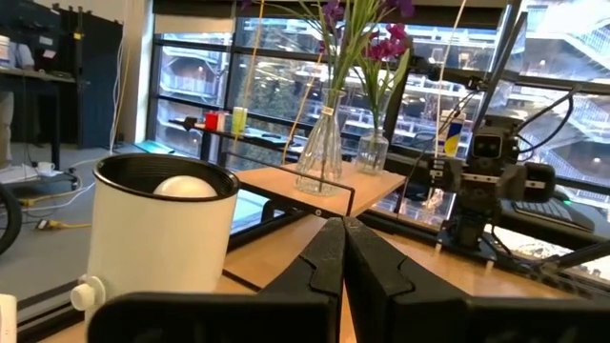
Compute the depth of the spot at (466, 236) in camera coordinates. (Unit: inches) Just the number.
27.5

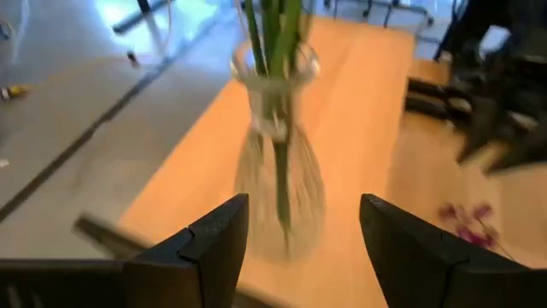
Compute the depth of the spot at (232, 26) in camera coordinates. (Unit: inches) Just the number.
89.2

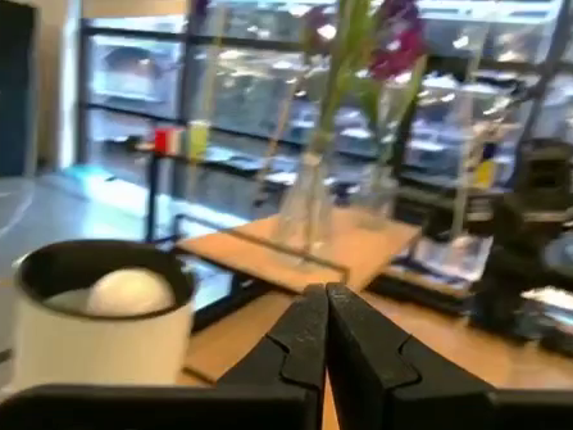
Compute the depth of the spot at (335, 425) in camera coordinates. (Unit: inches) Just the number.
16.9

